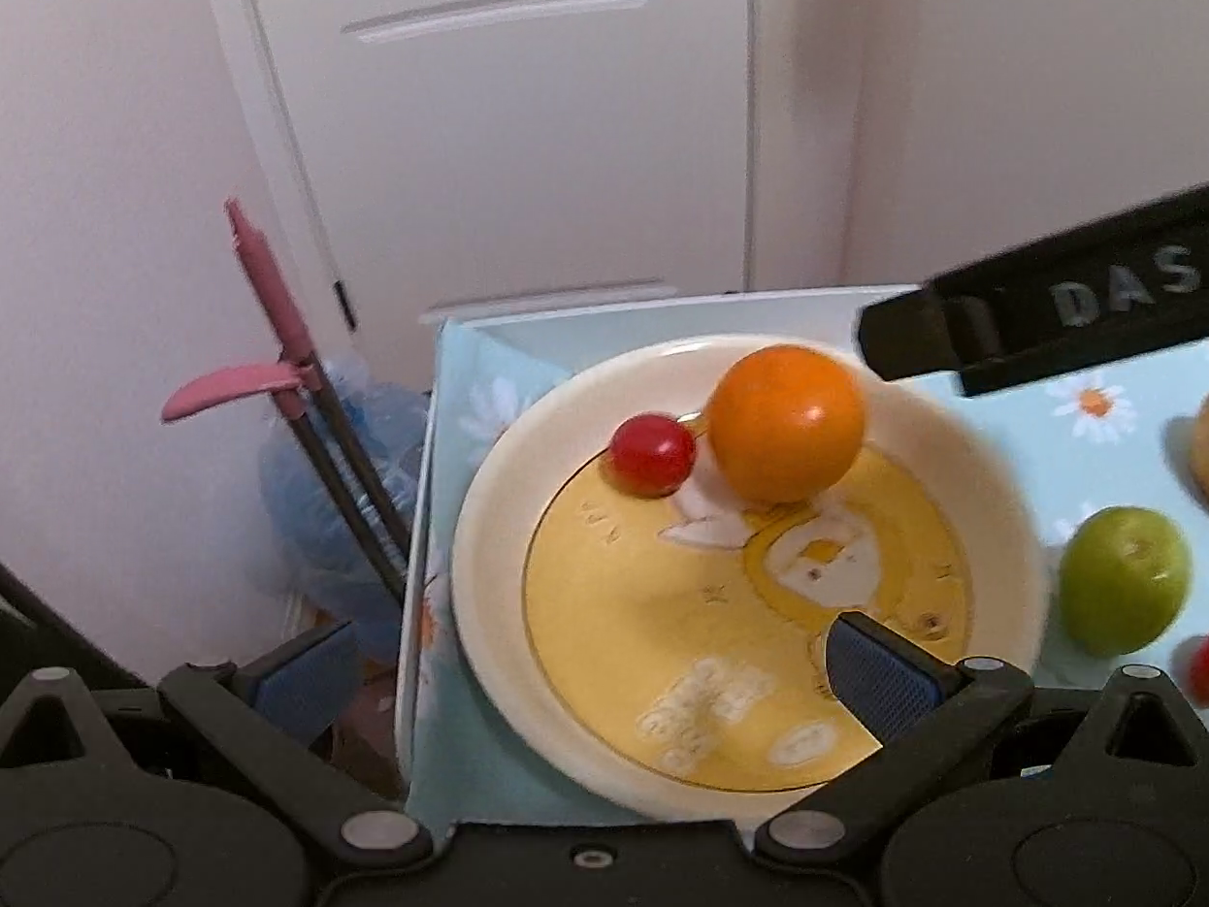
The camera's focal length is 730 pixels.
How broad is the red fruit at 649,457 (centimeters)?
The true width of the red fruit at 649,457 is 3.2 cm.
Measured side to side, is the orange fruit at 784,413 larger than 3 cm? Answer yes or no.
Yes
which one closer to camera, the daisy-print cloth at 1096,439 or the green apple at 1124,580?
In the comparison between the daisy-print cloth at 1096,439 and the green apple at 1124,580, the closer to the camera is the green apple.
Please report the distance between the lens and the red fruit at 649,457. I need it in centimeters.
The range from the camera to the red fruit at 649,457 is 26.9 cm.
